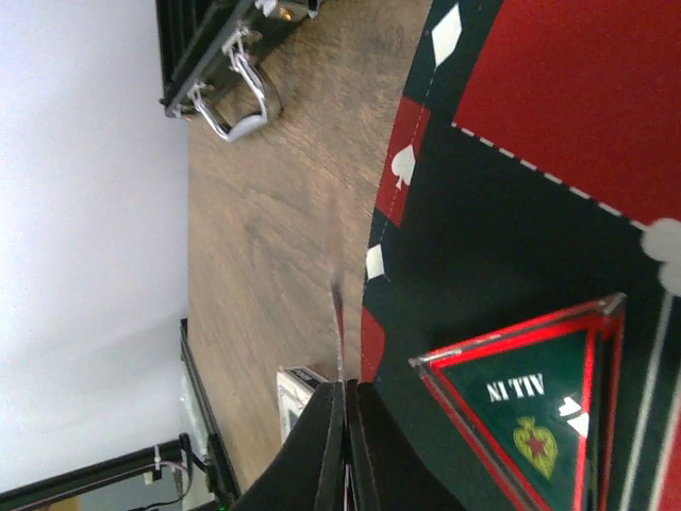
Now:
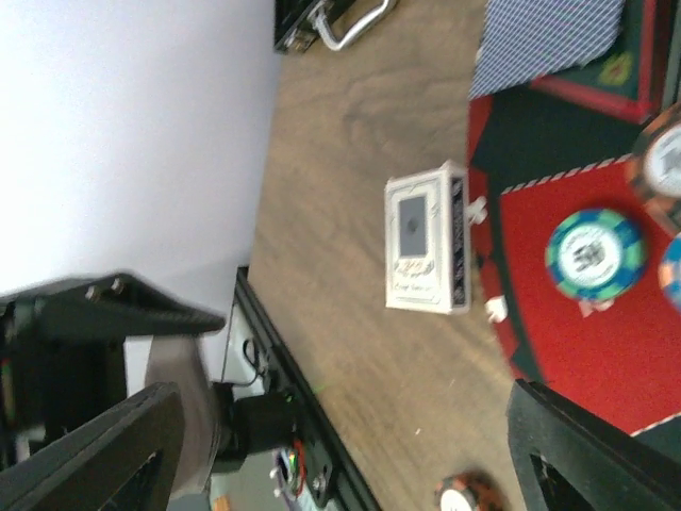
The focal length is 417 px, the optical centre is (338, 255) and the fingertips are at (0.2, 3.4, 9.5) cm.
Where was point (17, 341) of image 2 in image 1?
out of view
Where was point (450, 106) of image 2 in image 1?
[342, 303]
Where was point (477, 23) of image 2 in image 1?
[365, 205]
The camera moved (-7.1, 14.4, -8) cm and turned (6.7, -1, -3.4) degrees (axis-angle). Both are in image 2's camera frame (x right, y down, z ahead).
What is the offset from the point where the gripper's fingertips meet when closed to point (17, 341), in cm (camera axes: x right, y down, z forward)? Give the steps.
In image 1: out of view, so can't triangulate
Depth by eye ≈ 18.7 cm
Right of the camera ≈ -14.6 cm
Down from the camera ≈ 3.9 cm
From the fingertips = (right, down, depth) − fingertips = (-14.6, 3.9, 18.7) − (0.2, 3.4, 9.5) = (-14.8, 0.5, 9.2) cm
Between the fingers? no
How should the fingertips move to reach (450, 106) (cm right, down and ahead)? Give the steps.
In image 1: (342, 303)
Lens distortion: small
Without the rotation = (342, 303) rotated by (-6.7, 1, 3.4) degrees = (345, 354)
Disparity in y = 354 − 106 = 248 px
Pixels from centre = 354 − 255 = 99 px
Depth = (focal length × move down − pixels from centre × move ahead) / disparity = (417 × 14.4 − 99 × (-8)) / 248 = (6004.8 − (-792)) / 248 = 6796.8 / 248 = 27.4 cm
Right of the camera = (x − centre x) × depth / focal length = (450 − 338) × 27.4 / 417 = 7.4 cm
Down from the camera = (y − centre y) × depth / focal length = (106 − 255) × 27.4 / 417 = -9.8 cm
From the fingertips = (right, down, depth) − fingertips = (7.4, -9.8, 27.4) − (0.2, 3.4, 9.5) = (7.2, -13.2, 17.9) cm
Between the fingers? no
